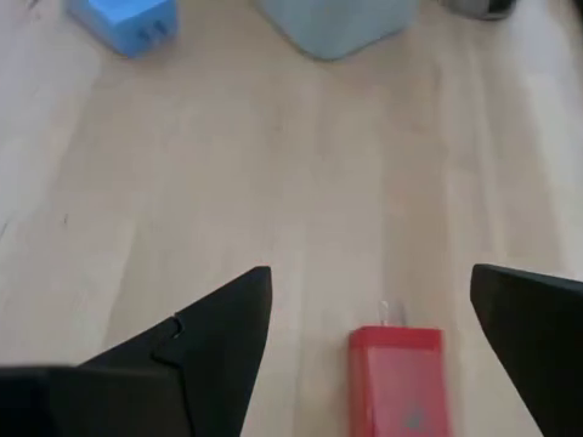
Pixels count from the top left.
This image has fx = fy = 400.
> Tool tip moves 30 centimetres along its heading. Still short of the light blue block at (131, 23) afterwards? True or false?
false
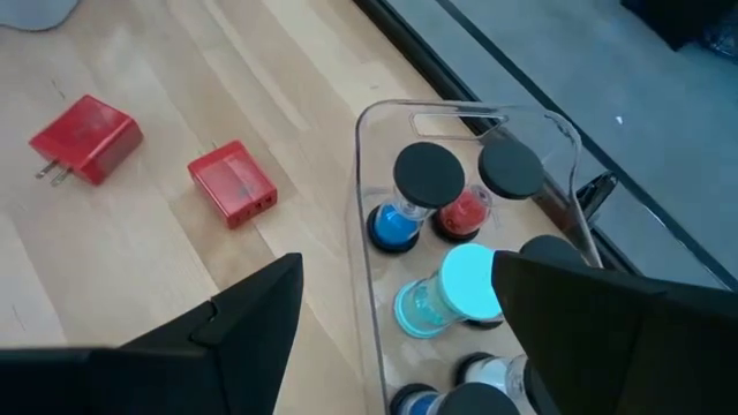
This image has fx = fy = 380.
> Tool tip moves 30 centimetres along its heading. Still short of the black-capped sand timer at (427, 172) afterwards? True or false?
false
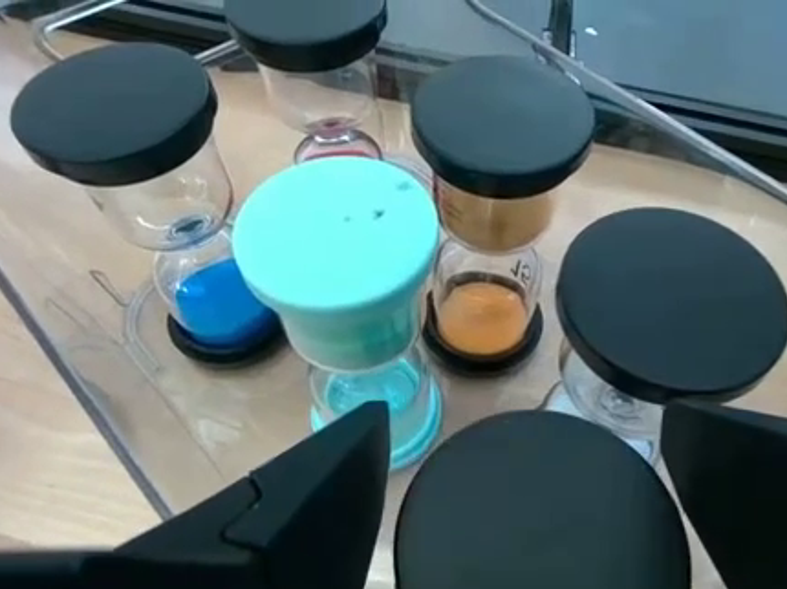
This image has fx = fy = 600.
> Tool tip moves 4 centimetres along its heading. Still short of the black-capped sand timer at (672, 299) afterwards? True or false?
false
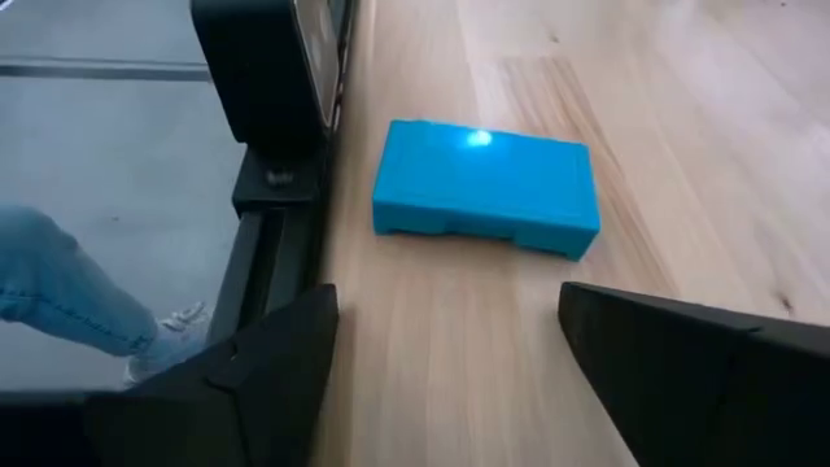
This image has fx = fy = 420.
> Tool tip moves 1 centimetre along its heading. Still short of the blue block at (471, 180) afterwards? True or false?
true
